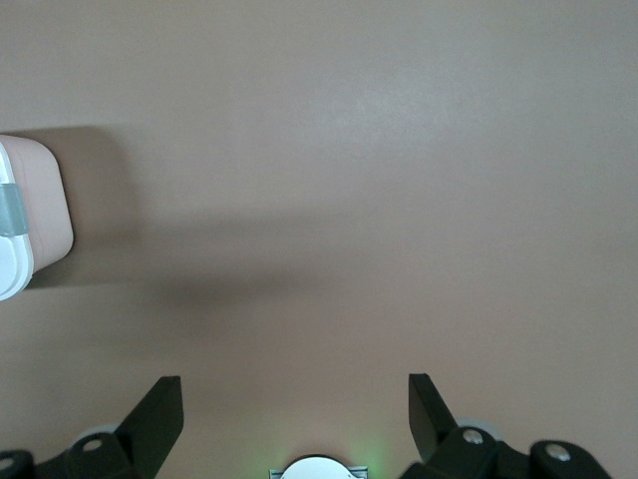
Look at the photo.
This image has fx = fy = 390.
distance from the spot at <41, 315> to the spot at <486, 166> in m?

About 0.792 m, straight-line.

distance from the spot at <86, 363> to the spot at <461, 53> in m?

About 0.812 m, straight-line.

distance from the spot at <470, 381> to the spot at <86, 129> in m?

About 0.765 m, straight-line.

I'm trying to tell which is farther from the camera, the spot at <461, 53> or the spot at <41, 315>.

The spot at <41, 315> is the more distant one.

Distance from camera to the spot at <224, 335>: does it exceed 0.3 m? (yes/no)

yes

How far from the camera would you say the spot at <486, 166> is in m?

0.601 m, roughly.

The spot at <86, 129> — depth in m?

I'd estimate 0.600 m.

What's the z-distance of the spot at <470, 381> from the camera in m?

The camera is 0.679 m from the spot at <470, 381>.

